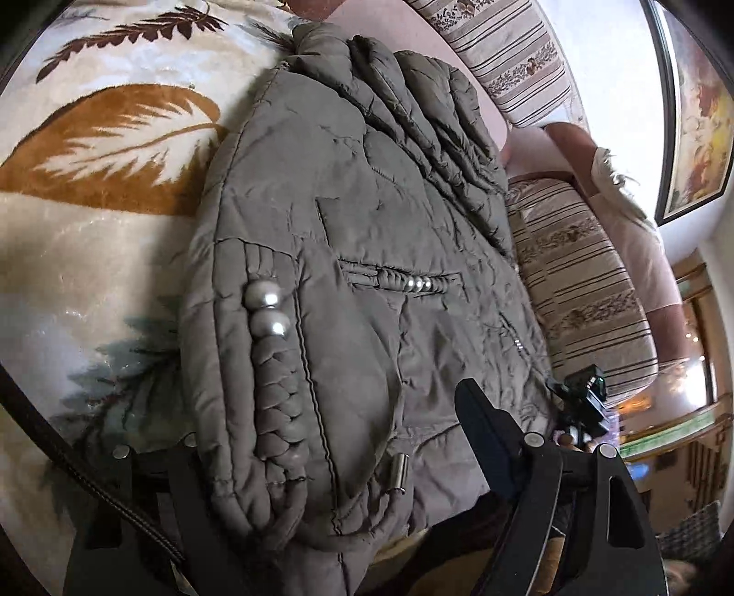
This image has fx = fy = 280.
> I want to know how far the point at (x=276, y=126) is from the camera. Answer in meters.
0.122 meters.
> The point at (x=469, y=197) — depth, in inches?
13.8 inches.
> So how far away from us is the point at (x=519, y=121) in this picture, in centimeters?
68.1 centimeters.
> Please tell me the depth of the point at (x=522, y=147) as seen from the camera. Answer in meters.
0.791 meters.
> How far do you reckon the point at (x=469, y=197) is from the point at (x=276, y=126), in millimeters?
303 millimeters.
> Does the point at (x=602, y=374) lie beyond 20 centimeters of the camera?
Yes.
